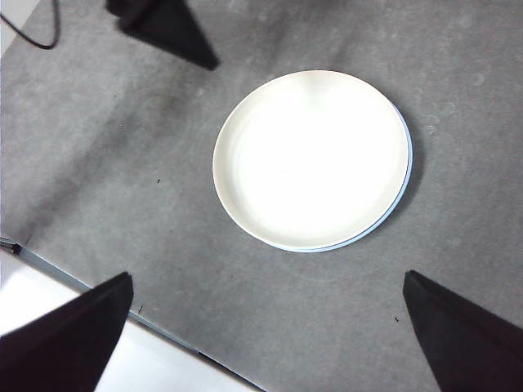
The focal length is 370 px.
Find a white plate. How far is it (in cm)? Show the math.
Position in the image: (313, 157)
Edges: (244, 229), (380, 93)
Span in pixels = sqrt((380 - 244)^2 + (229 - 93)^2) = 192 px
Physical span: about 20.1 cm
Distance from the camera = focal length * physical span / span in pixels = 370 * 20.1 / 192 = 38.7 cm
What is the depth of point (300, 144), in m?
0.418
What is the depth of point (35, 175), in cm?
55.6
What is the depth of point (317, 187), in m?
0.394
